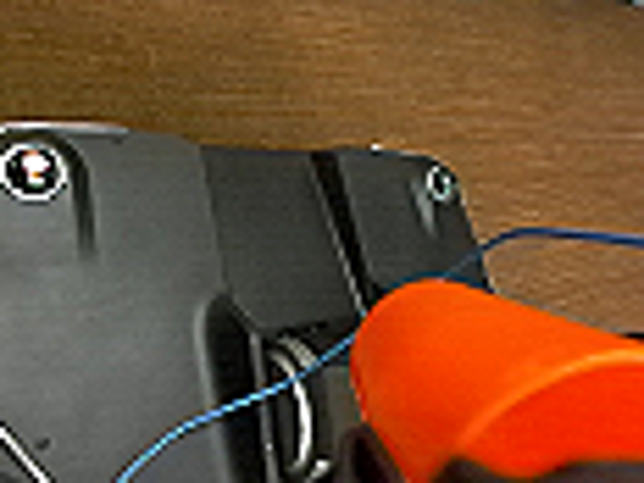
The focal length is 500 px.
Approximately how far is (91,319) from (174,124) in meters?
0.412

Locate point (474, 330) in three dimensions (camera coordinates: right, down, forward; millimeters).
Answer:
(42, 25, 142)

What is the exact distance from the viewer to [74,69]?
0.758 m

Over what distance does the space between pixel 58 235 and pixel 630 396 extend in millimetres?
445

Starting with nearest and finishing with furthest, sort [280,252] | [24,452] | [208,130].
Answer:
1. [24,452]
2. [280,252]
3. [208,130]

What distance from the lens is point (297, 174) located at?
68.1cm

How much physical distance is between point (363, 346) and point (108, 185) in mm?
387

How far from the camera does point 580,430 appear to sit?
0.475 ft

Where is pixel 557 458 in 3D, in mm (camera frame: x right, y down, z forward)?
(66, 61, 146)

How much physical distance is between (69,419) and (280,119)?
0.624m

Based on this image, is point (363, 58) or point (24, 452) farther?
point (363, 58)

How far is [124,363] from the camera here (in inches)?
17.15

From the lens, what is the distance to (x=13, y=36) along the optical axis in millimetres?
729

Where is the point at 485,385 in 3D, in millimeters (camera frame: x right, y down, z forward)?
(37, 33, 119)

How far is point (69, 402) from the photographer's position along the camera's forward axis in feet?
1.328

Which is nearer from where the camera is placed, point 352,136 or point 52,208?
point 52,208

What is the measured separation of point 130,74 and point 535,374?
0.819 m

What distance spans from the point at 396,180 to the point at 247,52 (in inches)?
15.49

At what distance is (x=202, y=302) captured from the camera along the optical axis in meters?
0.486

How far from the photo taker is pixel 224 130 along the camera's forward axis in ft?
2.685

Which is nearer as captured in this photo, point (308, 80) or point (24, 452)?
point (24, 452)

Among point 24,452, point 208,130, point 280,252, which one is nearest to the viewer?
point 24,452

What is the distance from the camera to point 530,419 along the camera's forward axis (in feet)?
0.488
